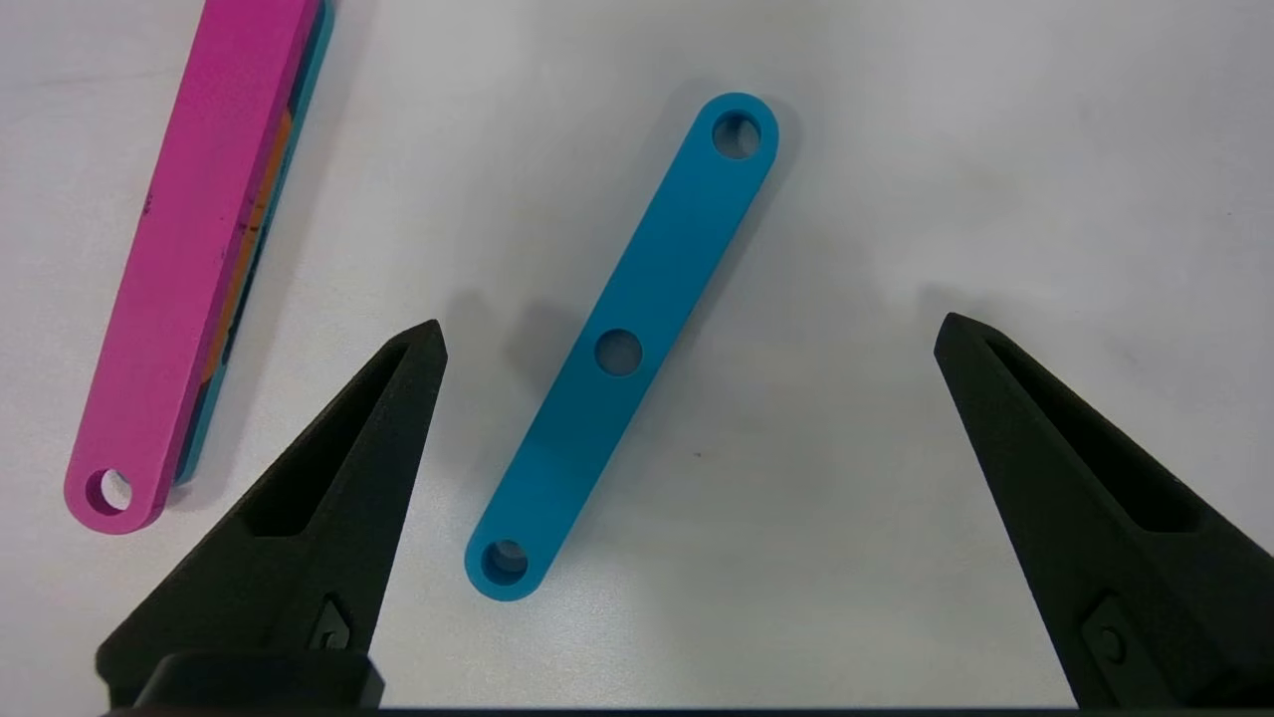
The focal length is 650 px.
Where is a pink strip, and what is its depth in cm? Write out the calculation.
Pixel: (254, 31)
Edge pixels: (133, 242), (231, 272)
Apparent size = √((231 - 133)² + (272 - 242)²) = 102 px
Actual size ≈ 2.0 cm
Distance from the camera = focal length · actual size / apparent size = 650 · 2.0 / 102 = 12.7 cm
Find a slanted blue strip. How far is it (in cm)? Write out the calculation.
Pixel: (697, 210)
Edge pixels: (489, 595), (757, 98)
Apparent size = √((757 - 489)² + (595 - 98)²) = 565 px
Actual size ≈ 11.8 cm
Distance from the camera = focal length · actual size / apparent size = 650 · 11.8 / 565 = 13.6 cm
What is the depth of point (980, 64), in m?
0.142
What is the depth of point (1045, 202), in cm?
14.3
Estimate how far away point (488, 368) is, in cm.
14.5
